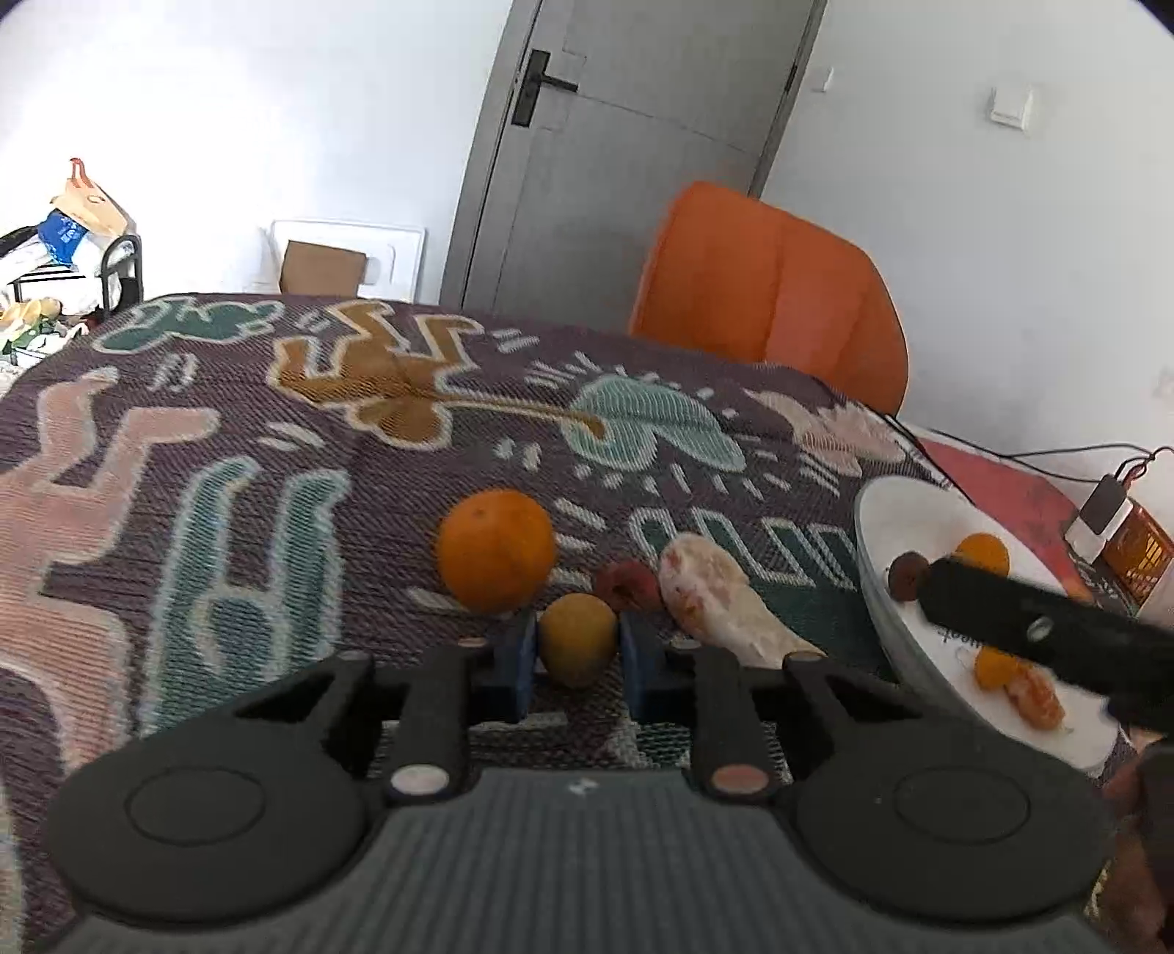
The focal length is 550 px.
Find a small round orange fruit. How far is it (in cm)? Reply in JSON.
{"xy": [495, 541], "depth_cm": 17.1}
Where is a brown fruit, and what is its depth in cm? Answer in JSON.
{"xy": [577, 627], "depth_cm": 13.4}
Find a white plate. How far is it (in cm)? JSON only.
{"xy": [902, 514], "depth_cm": 27.5}
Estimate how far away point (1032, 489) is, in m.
0.55
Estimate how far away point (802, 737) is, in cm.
7.9
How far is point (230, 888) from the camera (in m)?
0.04
